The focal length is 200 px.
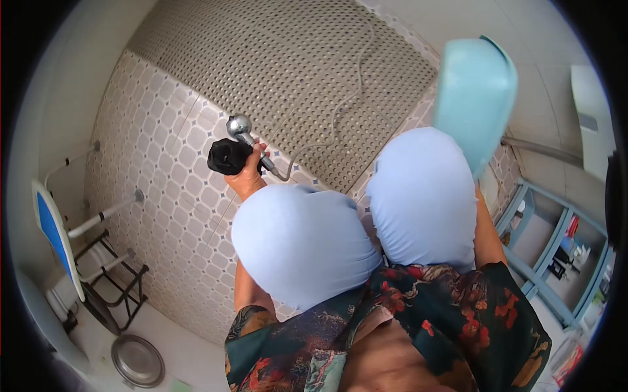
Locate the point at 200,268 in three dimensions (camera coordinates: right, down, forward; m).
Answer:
(-0.480, 0.290, 0.722)

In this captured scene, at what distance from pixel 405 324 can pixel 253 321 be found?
23.3 centimetres

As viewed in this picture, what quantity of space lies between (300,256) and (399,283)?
0.16 meters

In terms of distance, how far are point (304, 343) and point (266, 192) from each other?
17.0cm

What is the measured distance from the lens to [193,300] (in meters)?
0.78

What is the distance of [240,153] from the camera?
31.6cm

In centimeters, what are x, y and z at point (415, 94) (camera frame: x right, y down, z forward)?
(33.1, -34.5, 52.9)

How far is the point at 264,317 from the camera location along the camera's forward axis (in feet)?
0.94

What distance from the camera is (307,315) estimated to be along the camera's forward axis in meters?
0.21

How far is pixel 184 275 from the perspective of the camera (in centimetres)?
73.1

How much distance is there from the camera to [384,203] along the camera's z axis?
214 mm

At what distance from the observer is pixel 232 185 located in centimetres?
35.9

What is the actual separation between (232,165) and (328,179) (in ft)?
1.20

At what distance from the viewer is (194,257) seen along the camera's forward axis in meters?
0.70

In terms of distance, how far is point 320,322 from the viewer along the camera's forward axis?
199 mm

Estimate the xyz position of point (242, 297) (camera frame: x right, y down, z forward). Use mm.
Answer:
(-137, 185, 335)
